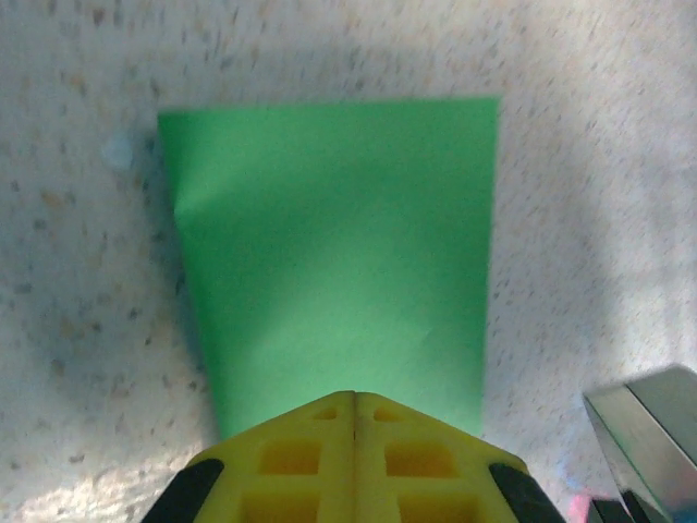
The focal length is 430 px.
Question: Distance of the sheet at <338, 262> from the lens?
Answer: Depth: 13.9 cm.

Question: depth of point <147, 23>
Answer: Looks like 10.7 cm.

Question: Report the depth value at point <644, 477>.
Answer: Its depth is about 7.8 cm.

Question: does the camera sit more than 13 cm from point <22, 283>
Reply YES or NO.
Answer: NO

